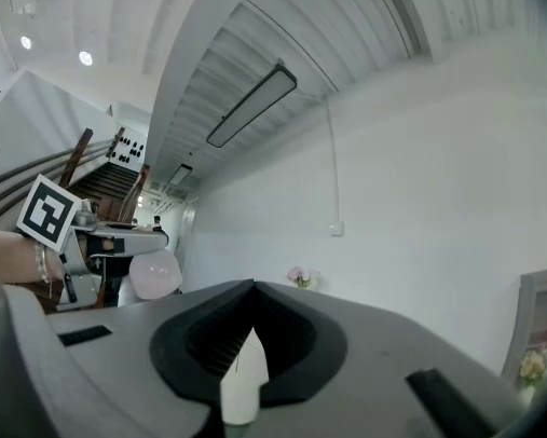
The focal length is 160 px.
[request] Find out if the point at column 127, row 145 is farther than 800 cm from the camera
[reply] No
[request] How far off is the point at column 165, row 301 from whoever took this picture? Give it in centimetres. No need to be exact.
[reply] 7
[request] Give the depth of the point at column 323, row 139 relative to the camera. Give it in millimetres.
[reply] 1289
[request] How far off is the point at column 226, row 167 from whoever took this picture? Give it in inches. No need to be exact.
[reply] 104
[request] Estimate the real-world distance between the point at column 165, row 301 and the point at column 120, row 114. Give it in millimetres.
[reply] 6429
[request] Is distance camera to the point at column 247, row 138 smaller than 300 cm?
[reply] Yes
